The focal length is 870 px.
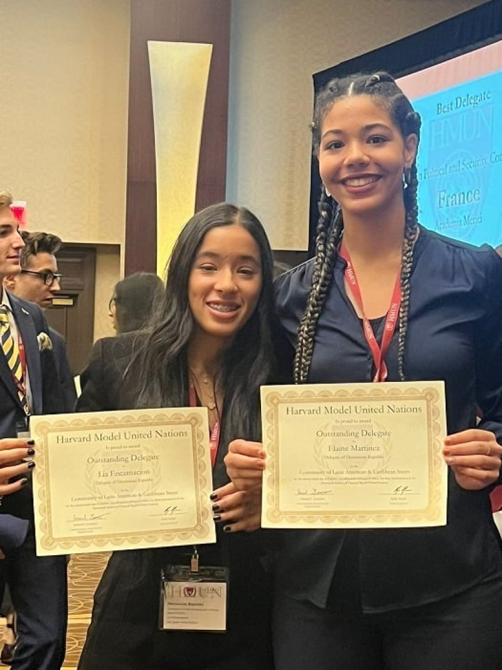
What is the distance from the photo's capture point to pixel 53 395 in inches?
102

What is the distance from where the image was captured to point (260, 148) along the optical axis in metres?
7.29

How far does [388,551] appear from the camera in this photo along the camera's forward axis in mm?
1507

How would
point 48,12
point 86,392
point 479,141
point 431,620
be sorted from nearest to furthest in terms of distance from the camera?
point 431,620 < point 86,392 < point 479,141 < point 48,12

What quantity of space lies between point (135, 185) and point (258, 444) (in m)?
5.44

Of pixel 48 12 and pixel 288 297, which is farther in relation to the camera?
pixel 48 12

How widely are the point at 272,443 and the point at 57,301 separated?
6.12m

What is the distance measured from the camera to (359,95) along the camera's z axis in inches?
61.8

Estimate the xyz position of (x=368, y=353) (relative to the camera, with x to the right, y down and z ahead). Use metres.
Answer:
(0.21, 0.03, 1.52)

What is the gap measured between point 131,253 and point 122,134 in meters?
1.21

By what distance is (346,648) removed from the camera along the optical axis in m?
1.48

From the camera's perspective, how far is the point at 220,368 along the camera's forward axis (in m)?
1.76

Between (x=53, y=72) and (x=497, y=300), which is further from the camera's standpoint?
(x=53, y=72)

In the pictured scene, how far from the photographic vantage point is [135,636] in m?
1.65

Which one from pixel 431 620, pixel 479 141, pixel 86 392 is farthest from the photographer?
pixel 479 141

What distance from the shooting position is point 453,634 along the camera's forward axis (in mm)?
1423

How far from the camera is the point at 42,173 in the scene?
7293 millimetres

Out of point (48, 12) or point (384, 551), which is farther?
point (48, 12)

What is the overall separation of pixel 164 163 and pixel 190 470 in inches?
201

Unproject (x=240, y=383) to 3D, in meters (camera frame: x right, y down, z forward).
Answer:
(-0.02, 0.10, 1.71)

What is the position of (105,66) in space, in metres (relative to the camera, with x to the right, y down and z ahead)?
(-1.23, -2.26, 7.30)

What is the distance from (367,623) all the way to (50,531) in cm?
61

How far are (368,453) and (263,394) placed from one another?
216 mm
